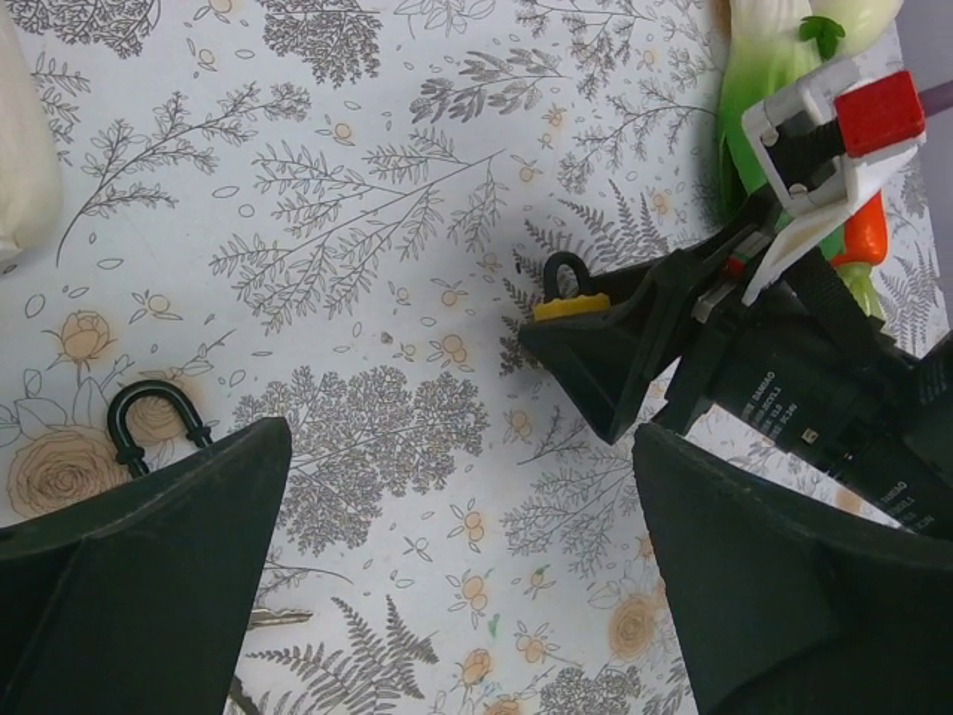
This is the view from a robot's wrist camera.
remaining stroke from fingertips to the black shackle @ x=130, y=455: 35 mm.
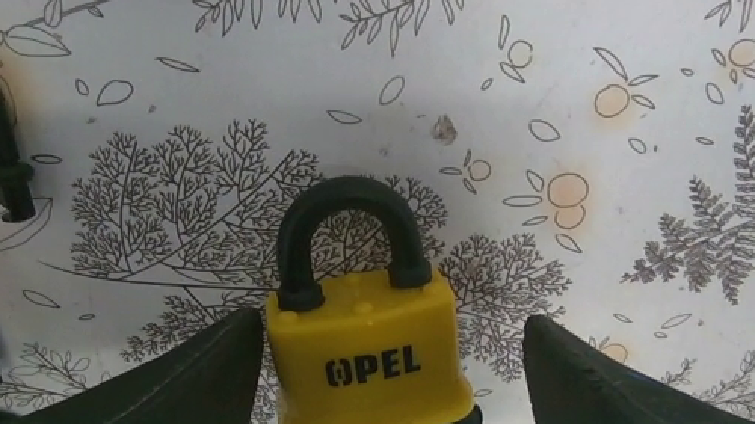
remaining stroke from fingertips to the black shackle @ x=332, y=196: 11 mm.
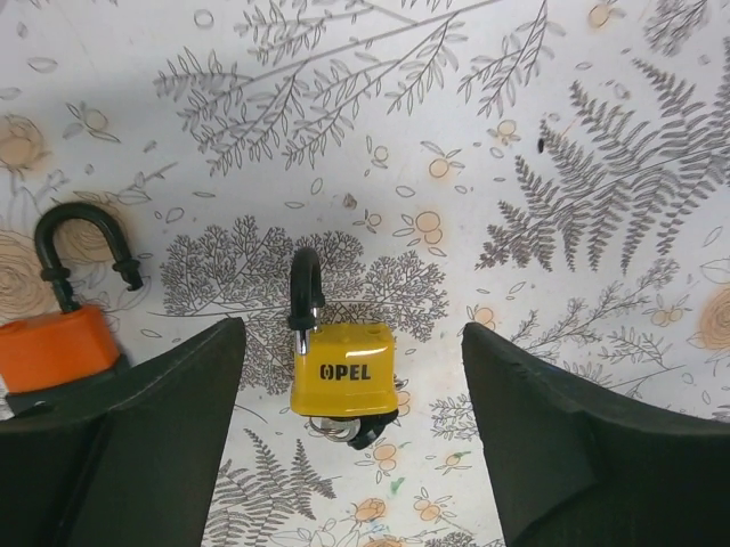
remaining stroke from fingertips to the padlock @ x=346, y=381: 8 mm.
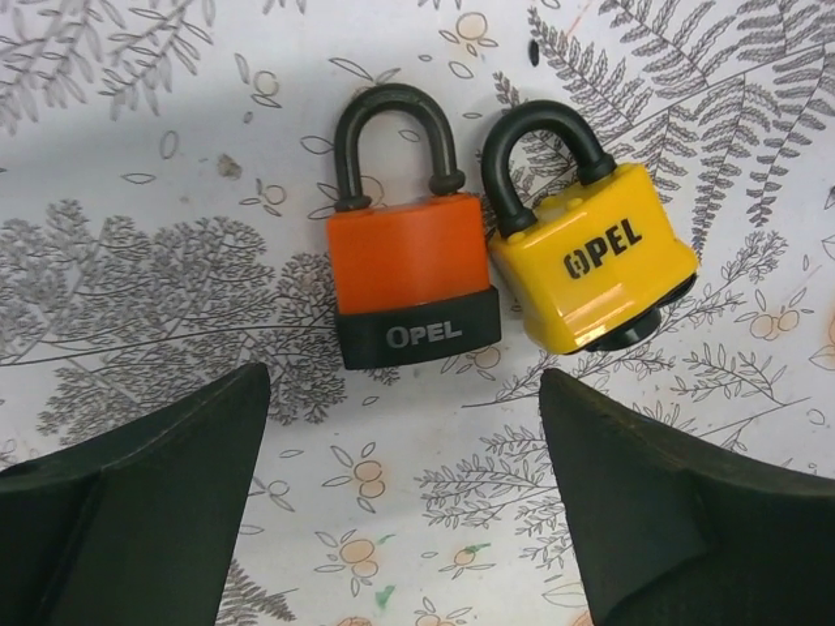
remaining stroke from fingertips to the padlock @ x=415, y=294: 9 mm.
